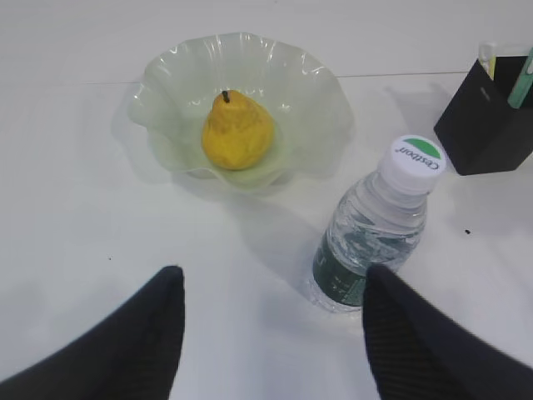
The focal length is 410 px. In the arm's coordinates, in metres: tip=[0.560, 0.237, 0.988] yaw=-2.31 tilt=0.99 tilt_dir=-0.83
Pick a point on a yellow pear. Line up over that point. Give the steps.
Yellow pear: at (237, 130)
Spot straight below the gripper: below the image
Error right in the image ≈ -0.009 m
Error up in the image ≈ 0.218 m
Image right, in the arm's axes = (cos(yaw), sin(yaw)) = (cos(-2.31), sin(-2.31)) = (-0.674, -0.739)
Image up, in the arm's axes = (-sin(yaw), cos(yaw)) = (0.739, -0.674)
Move = error right · image right + error up · image up = -0.009 · (-0.674, -0.739) + 0.218 · (0.739, -0.674) = (0.167, -0.140) m
New position = tip + move = (0.560, 0.237) + (0.167, -0.140) = (0.727, 0.097) m
Distance to move = √(0.167² + (-0.140)²) = 0.218 m
Lined up before moving (within 0.02 m)? 0.218 ≥ 0.02, so no
